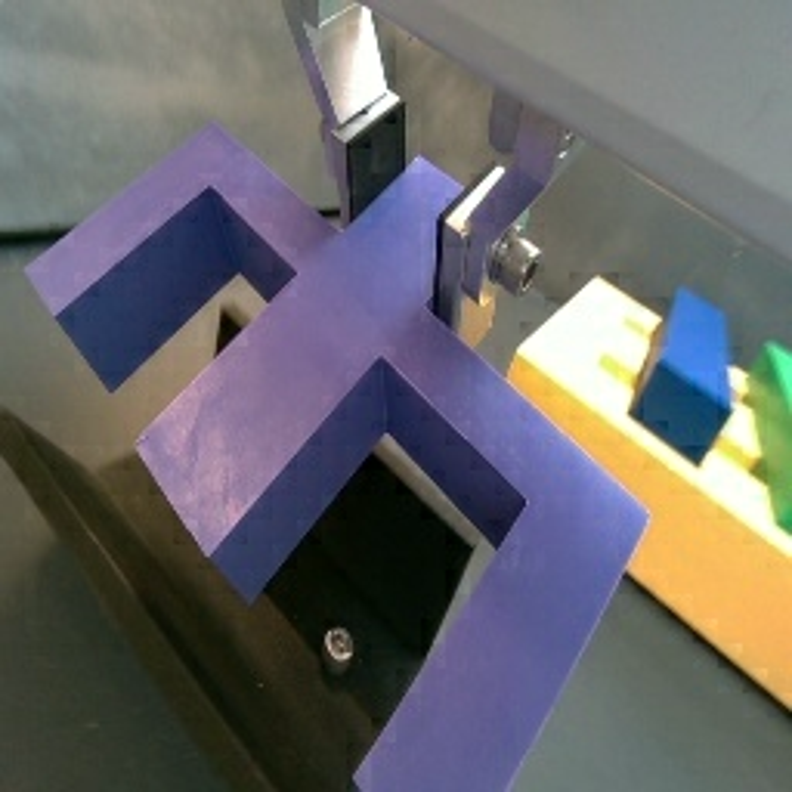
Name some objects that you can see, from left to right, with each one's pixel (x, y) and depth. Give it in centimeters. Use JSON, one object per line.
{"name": "blue block", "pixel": [682, 394], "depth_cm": 23.3}
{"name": "yellow block", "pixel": [713, 552], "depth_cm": 22.6}
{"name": "green block", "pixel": [771, 372], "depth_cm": 32.7}

